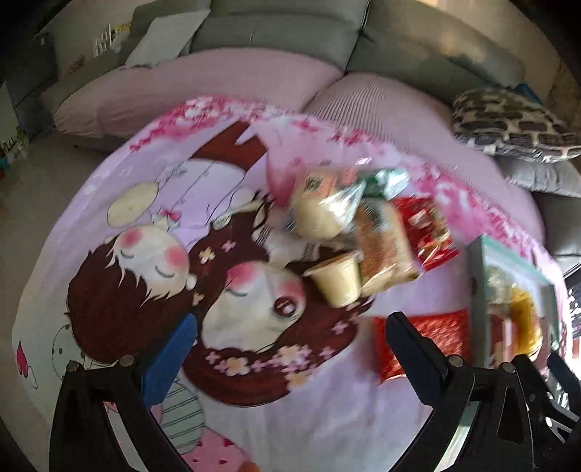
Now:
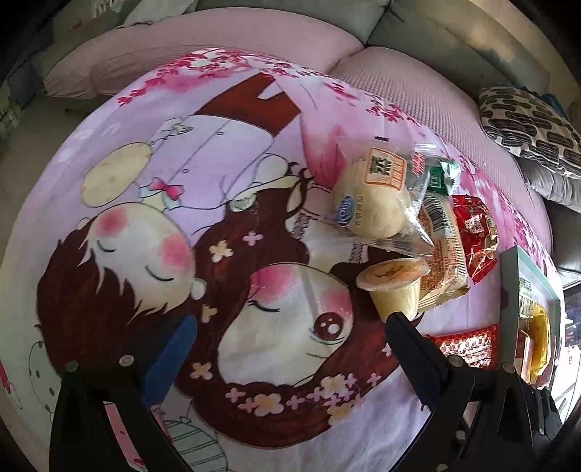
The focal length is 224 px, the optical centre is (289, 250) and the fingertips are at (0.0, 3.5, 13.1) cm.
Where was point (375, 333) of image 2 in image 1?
[325, 313]
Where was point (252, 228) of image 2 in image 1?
[228, 238]
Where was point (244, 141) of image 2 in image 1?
[223, 177]
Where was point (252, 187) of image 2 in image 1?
[228, 211]
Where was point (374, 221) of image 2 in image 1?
[311, 225]
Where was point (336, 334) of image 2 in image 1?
[291, 313]
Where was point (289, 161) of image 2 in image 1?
[256, 190]
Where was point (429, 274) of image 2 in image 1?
[367, 264]
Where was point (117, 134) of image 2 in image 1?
[131, 175]
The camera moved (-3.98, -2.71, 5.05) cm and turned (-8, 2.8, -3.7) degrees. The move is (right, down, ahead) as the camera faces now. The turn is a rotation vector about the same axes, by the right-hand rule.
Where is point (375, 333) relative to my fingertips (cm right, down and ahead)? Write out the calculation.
Match in image 1: (325, 313)
Lens distortion: too large to triangulate
Depth ≈ 13.6 cm
Right of the camera ≈ 5.8 cm
Down from the camera ≈ 5.6 cm
Offset = (right, down, depth) - fingertips = (5.8, 5.6, 13.6) - (0.0, 3.5, 13.1) = (5.8, 2.1, 0.5) cm
Between the fingers? no
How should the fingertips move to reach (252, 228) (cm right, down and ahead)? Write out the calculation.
Match in image 1: (228, 238)
Lens distortion: small
Without the rotation = (228, 238) rotated by (8, -2.8, 3.7) degrees = (217, 201)
Disparity in x = 217 - 252 = -35 px
Pixels from centre = 217 - 289 = -72 px
Depth = (focal length × move right - pixels from centre × move ahead) / disparity = (224 × (-3.98) - (-72) × 5.05) / (-35) = (-891.52 - (-363.6)) / (-35) = -527.92 / (-35) = 15.1 cm
Right of the camera = (x - centre x) × depth / focal length = (252 - 289) × 15.1 / 224 = -2.5 cm
Down from the camera = (y - centre y) × depth / focal length = (228 - 250) × 15.1 / 224 = -1.5 cm
Offset = (right, down, depth) - fingertips = (-2.5, -1.5, 15.1) - (0.0, 3.5, 13.1) = (-2.5, -5.0, 2.0) cm
Between the fingers? no
